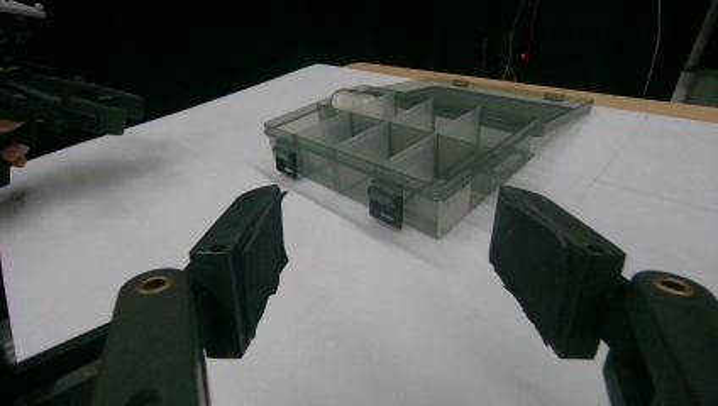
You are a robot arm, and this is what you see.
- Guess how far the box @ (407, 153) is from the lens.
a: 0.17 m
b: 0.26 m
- b
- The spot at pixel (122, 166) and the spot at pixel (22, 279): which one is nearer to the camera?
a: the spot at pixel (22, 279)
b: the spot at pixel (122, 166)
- a
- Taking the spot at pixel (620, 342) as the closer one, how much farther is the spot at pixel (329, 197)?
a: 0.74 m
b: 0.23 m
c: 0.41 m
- b
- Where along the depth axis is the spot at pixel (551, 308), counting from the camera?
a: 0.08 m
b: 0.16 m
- a
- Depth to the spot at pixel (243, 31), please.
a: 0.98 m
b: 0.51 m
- a
